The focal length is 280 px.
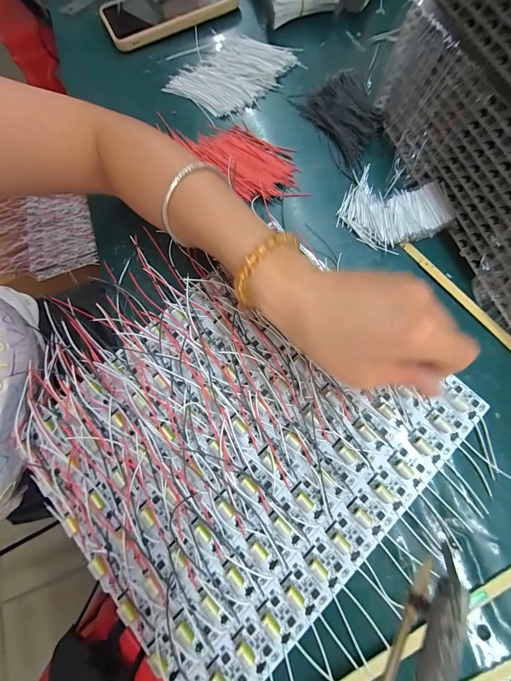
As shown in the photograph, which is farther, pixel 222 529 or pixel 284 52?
pixel 284 52

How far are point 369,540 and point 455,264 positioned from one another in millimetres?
241

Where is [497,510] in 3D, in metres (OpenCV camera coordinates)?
(0.177, 0.123, 0.192)

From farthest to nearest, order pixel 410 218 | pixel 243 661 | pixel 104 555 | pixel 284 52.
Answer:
pixel 284 52, pixel 410 218, pixel 104 555, pixel 243 661

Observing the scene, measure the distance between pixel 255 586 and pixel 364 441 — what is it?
0.125 m

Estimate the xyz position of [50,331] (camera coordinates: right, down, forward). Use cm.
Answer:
(-17.1, -0.9, 24.8)

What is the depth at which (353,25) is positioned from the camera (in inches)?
12.85

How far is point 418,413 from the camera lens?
0.212 meters

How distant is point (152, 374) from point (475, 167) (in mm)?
328

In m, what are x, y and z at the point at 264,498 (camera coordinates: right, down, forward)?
(0.009, 0.116, 0.209)

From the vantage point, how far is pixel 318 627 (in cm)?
18.8

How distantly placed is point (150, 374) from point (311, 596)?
198 millimetres

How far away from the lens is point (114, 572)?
211 millimetres

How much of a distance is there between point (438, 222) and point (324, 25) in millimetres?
331

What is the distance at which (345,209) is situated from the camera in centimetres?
26.3

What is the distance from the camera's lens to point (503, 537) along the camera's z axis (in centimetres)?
18.8

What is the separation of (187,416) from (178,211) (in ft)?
0.506

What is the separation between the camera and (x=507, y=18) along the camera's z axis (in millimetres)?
177

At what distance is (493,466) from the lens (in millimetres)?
195

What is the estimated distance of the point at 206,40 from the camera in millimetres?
339

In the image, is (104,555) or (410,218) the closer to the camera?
(104,555)

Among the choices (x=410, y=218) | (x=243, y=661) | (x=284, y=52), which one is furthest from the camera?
(x=284, y=52)

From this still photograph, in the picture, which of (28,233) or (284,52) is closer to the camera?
(28,233)
